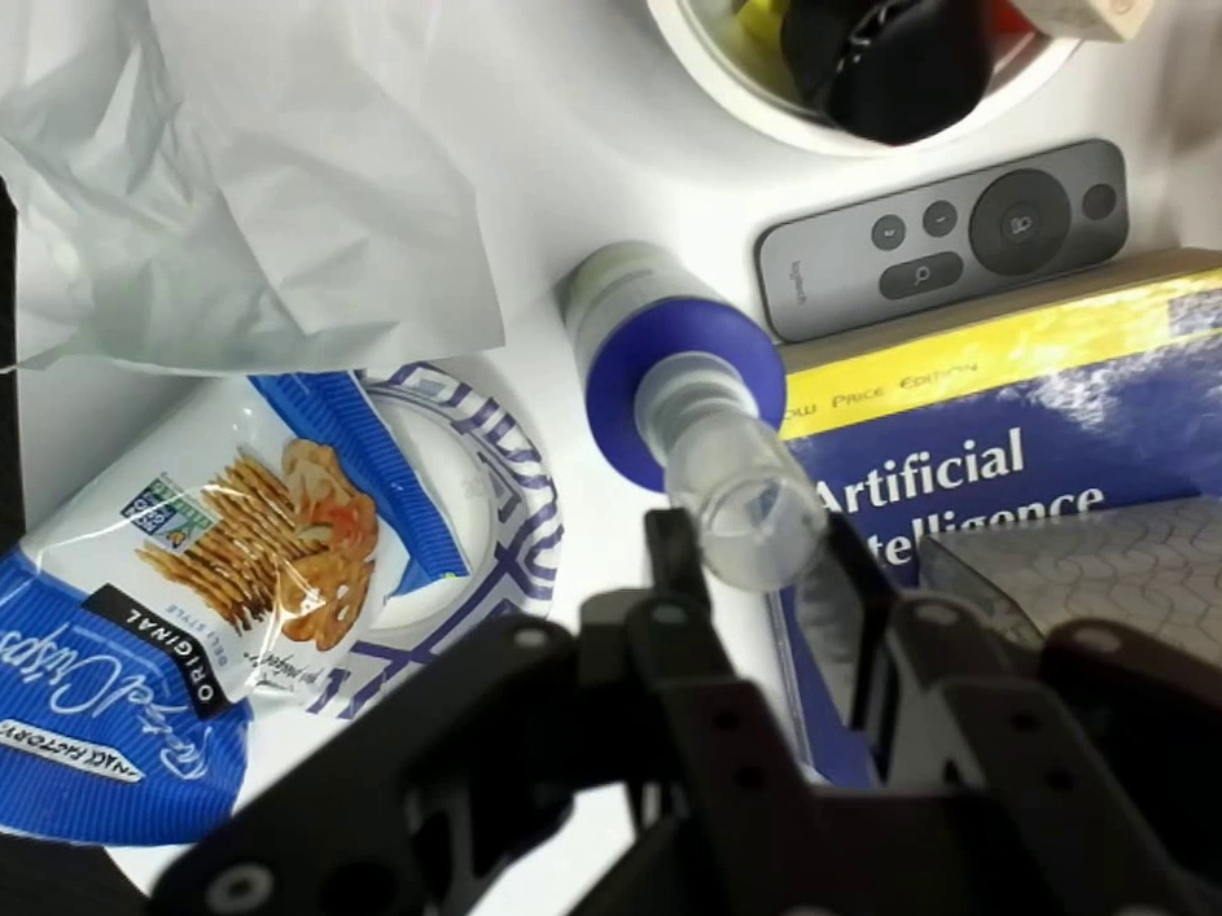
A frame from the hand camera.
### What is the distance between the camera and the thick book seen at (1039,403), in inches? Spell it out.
thirteen inches

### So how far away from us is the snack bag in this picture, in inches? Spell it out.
twelve inches

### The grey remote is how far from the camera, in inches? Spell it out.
fourteen inches

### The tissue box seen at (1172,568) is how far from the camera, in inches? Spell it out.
twelve inches

